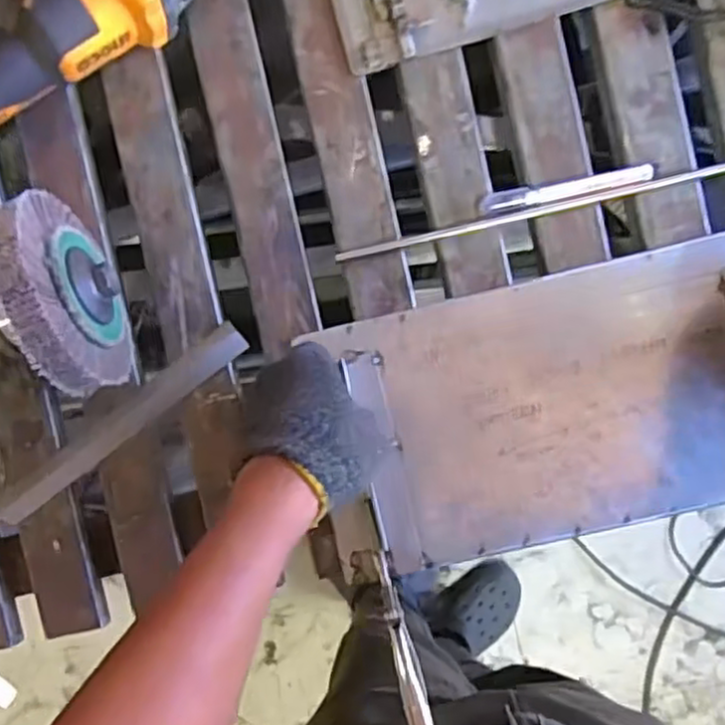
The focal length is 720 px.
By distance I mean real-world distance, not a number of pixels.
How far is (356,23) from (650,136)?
0.240 meters

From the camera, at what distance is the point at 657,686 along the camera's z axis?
1.369 m

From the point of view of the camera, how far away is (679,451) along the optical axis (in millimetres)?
569

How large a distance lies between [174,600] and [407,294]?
0.981 feet

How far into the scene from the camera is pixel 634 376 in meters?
0.568

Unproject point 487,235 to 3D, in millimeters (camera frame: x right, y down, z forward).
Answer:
(96, -95, 580)

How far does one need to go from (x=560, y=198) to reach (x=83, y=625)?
51.1 centimetres

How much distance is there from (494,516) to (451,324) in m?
0.154

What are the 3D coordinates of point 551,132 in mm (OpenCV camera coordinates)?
(143, -171, 584)

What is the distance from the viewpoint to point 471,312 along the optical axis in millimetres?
576

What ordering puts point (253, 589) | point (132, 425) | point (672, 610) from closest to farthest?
point (253, 589)
point (132, 425)
point (672, 610)

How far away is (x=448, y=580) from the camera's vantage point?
4.677 ft

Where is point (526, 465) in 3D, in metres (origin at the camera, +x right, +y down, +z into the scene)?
(0.127, 0.083, 0.562)

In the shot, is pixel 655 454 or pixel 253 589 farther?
pixel 655 454

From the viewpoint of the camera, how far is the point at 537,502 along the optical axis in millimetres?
561

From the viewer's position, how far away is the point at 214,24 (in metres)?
0.586

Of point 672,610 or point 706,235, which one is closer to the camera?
point 706,235

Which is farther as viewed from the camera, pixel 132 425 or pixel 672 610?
pixel 672 610

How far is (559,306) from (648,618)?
106.4cm

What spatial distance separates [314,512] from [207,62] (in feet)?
1.217

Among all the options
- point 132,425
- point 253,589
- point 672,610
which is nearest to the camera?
point 253,589

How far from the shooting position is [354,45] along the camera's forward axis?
585 mm

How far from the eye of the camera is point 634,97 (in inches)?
23.10
